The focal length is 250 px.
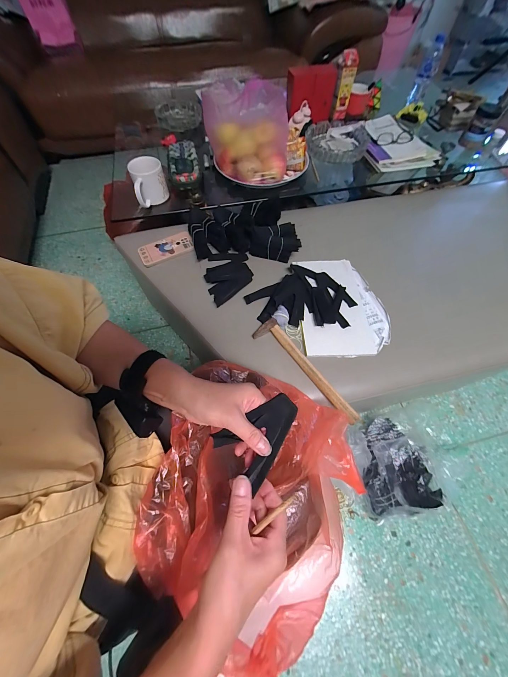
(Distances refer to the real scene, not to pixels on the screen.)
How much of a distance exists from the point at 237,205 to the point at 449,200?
0.747 meters

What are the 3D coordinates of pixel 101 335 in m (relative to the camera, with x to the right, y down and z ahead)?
(-0.200, -0.004, 0.330)

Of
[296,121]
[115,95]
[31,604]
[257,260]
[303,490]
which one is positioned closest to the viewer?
[31,604]

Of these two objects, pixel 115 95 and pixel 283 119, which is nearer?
pixel 283 119

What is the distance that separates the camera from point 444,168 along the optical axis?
0.999 meters

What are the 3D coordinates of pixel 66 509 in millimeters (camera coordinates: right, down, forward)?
(-157, 144, 212)

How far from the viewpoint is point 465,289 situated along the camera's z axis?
83.0 centimetres

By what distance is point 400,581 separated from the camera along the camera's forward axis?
695 mm

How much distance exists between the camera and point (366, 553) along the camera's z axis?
2.345 ft

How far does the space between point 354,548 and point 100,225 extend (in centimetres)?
171.0

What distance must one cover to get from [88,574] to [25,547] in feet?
0.535

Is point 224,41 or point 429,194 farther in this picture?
point 224,41

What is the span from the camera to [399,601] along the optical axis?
679 mm

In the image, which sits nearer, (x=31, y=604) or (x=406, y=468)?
(x=31, y=604)

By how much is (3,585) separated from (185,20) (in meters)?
2.033

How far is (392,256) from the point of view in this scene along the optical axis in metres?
0.946

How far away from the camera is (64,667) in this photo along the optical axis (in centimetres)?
26.0

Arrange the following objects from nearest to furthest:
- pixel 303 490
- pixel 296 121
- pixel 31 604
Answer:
pixel 31 604 → pixel 303 490 → pixel 296 121

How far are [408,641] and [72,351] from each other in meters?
1.037

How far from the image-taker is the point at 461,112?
914mm

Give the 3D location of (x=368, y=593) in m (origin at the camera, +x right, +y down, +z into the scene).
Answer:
(0.311, 0.693, 0.682)

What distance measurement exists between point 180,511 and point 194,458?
6.8 cm

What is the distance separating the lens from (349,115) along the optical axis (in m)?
1.022
